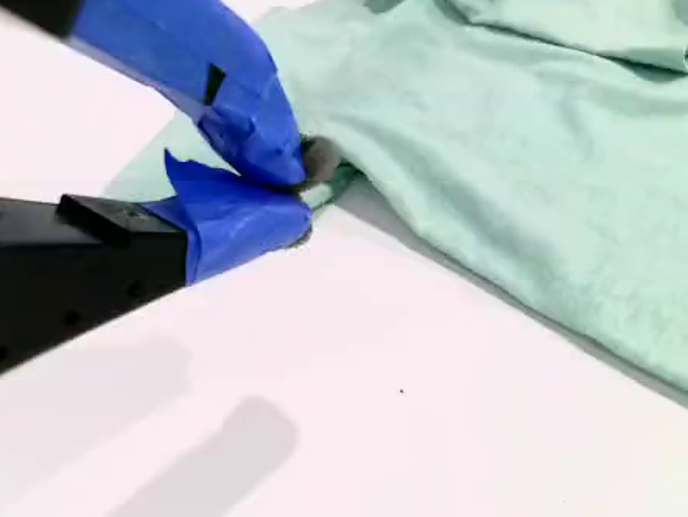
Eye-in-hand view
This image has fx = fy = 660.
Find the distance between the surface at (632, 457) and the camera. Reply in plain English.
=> It's about 0.132 m away.
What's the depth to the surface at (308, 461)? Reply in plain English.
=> 0.140 m from the camera.
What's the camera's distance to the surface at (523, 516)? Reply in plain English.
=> Roughly 0.126 m.
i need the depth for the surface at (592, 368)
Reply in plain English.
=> About 0.150 m.
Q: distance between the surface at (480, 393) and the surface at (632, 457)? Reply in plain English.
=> Approximately 0.032 m.
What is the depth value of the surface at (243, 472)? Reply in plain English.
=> Somewhere near 0.140 m.
